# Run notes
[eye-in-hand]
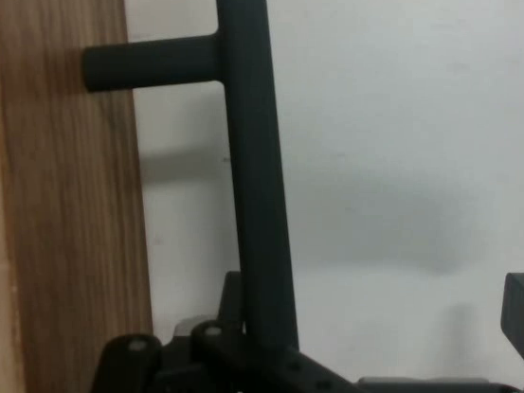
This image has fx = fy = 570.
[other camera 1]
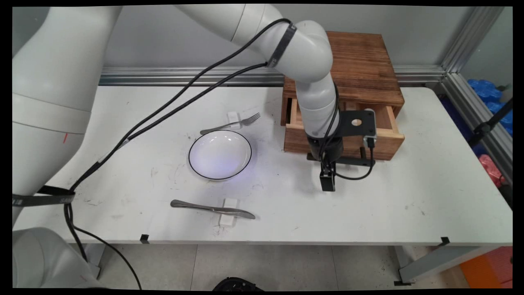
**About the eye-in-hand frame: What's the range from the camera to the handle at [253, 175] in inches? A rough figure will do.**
5

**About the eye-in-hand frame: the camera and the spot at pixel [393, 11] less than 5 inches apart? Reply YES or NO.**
NO.

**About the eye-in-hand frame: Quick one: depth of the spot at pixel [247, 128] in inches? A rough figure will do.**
5

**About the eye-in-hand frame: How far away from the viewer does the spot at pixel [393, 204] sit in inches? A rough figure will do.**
10

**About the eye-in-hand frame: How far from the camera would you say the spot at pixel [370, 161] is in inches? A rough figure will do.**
10

